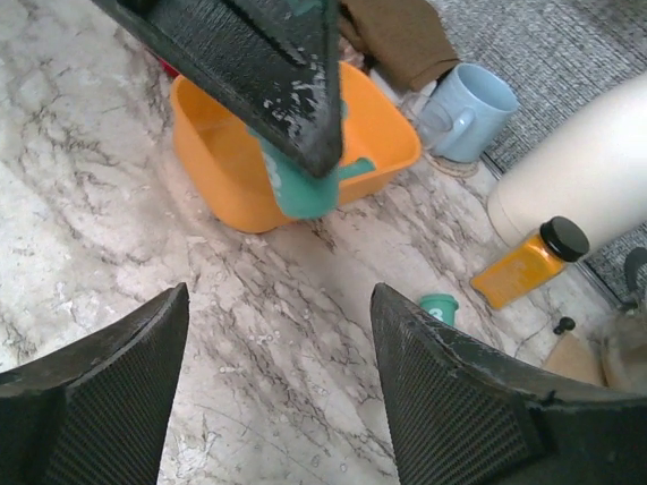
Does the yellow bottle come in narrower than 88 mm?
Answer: Yes.
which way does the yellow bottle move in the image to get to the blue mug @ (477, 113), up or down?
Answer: up
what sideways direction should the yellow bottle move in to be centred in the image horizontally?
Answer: left
